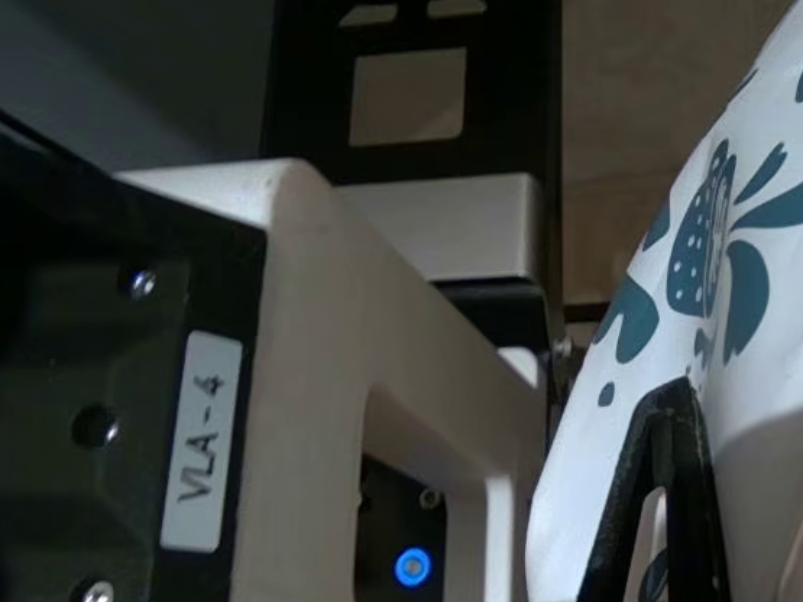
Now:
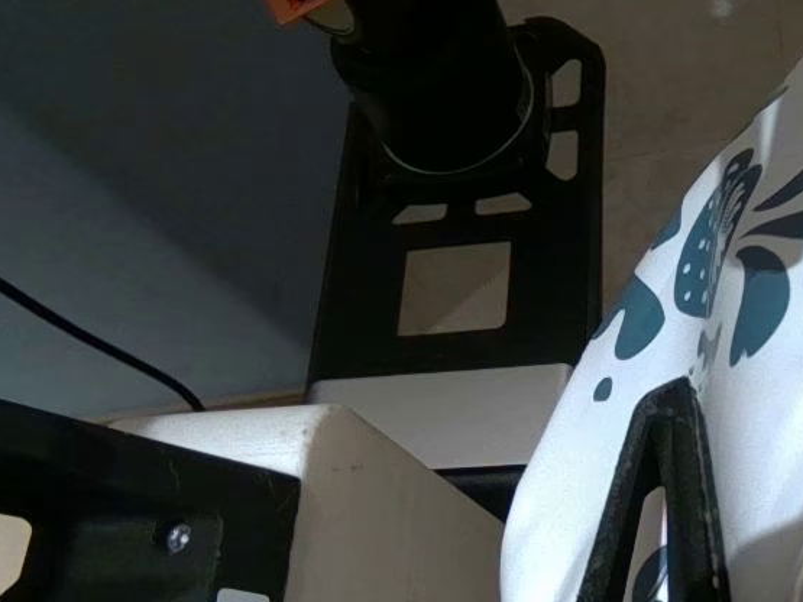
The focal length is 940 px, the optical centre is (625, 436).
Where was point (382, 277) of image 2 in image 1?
[331, 84]
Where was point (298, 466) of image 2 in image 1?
[264, 217]
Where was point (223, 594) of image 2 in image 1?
[194, 337]
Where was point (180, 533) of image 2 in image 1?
[143, 279]
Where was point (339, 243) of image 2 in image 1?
[282, 46]
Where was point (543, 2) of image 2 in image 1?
out of view
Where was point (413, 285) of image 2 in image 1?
[363, 93]
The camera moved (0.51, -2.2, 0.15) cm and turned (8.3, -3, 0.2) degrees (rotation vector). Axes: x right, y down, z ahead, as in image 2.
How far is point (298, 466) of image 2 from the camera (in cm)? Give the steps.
Same point in image 1: (264, 217)
Lens distortion: small
Without the rotation = (264, 217) rotated by (-8.3, 3, -0.2) degrees = (326, 361)
Parallax in y = 361 - 466 = -105 px
Pixels from centre = 361 - 436 = -75 px
Depth = (focal length × move down - pixels from centre × move ahead) / parallax = (940 × (-2.2) - (-75) × 0.15) / (-105) = (-2068 - (-11.25)) / (-105) = -2056.75 / (-105) = 19.6 cm
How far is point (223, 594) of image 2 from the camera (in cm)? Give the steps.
Same point in image 1: (194, 337)
Lens distortion: small
Without the rotation = (194, 337) rotated by (-8.3, 3, -0.2) degrees = (254, 476)
Parallax in y = 476 - 594 = -118 px
Pixels from centre = 476 - 436 = 40 px
Depth = (focal length × move down - pixels from centre × move ahead) / parallax = (940 × (-2.2) - 40 × 0.15) / (-118) = (-2068 - 6) / (-118) = -2074 / (-118) = 17.6 cm
